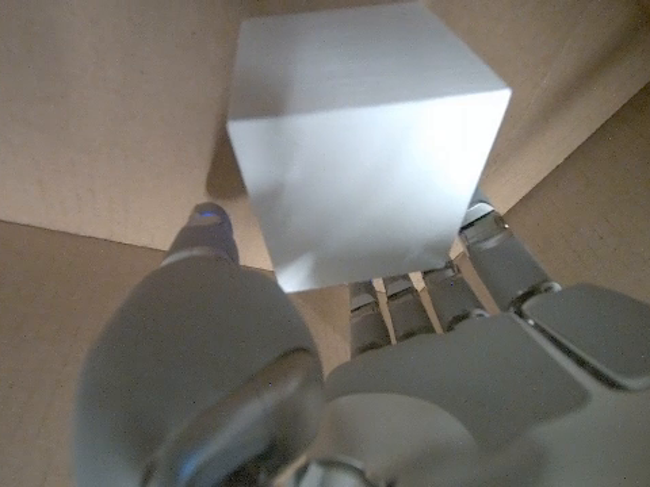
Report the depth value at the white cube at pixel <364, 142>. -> In this image, the depth of the white cube at pixel <364, 142> is roughly 8 centimeters.
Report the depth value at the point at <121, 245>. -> In this image, the depth of the point at <121, 245> is roughly 19 centimeters.
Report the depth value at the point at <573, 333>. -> In this image, the depth of the point at <573, 333> is roughly 6 centimeters.
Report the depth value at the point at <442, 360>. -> In this image, the depth of the point at <442, 360> is roughly 7 centimeters.
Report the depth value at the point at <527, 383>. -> In this image, the depth of the point at <527, 383> is roughly 6 centimeters.
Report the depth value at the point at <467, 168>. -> In this image, the depth of the point at <467, 168> is roughly 9 centimeters.
